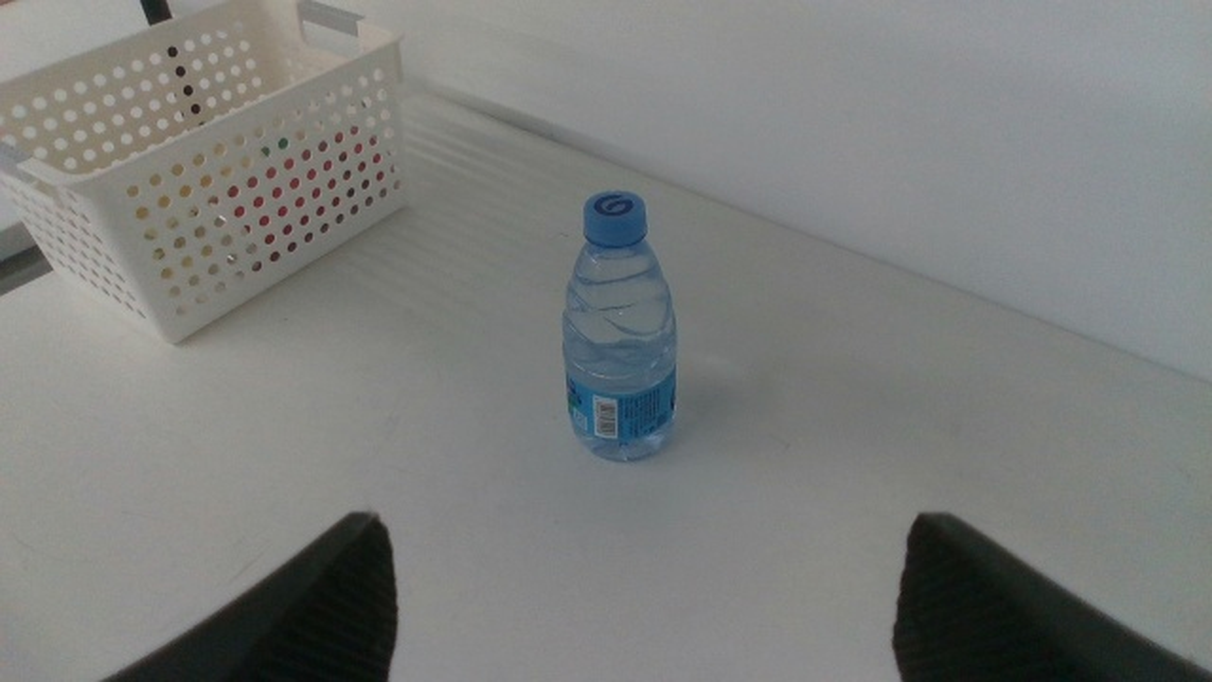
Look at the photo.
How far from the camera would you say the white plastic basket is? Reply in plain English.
It's roughly 20.9 inches from the lens.
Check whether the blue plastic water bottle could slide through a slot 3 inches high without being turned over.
no
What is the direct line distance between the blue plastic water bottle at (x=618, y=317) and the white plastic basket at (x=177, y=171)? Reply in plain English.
~11.8 inches
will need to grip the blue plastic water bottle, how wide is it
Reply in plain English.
Looks like 2.4 inches.
